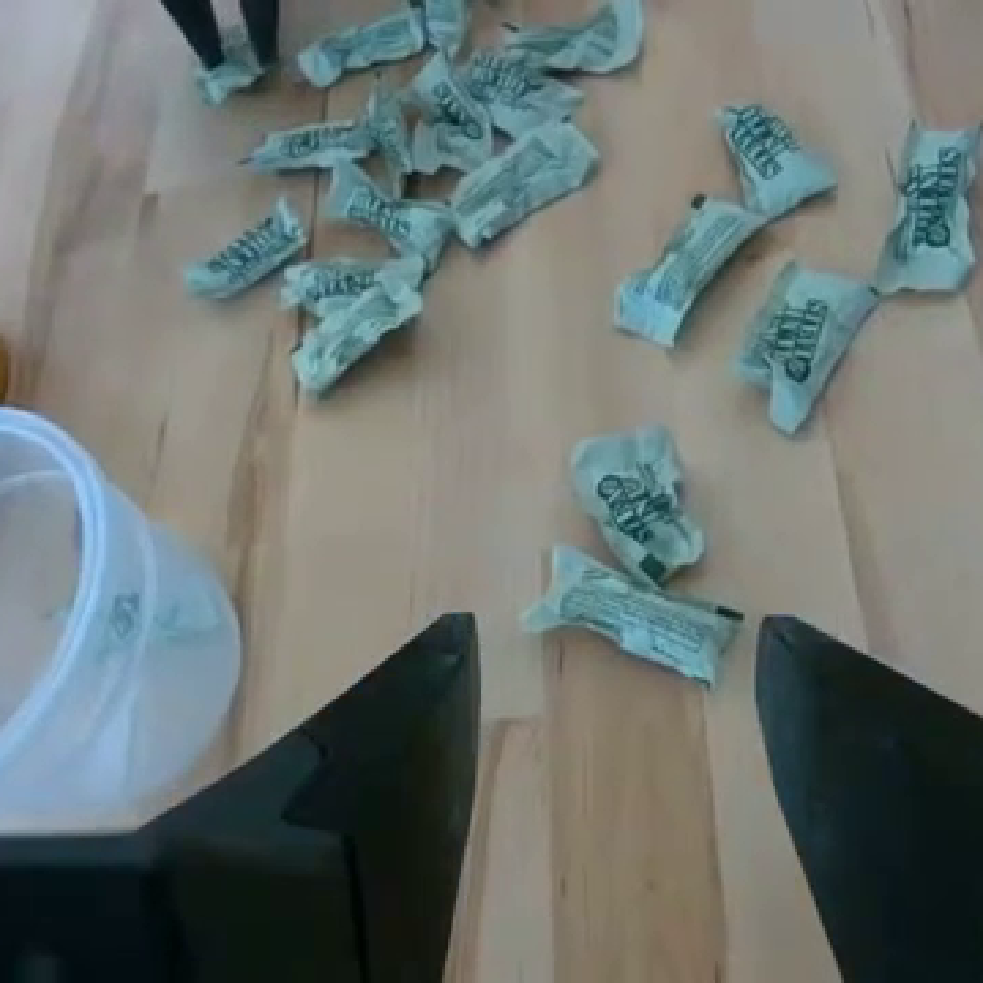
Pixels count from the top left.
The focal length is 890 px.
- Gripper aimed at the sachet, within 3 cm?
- No
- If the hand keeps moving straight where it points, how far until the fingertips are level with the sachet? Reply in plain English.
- About 12 cm along the axis.
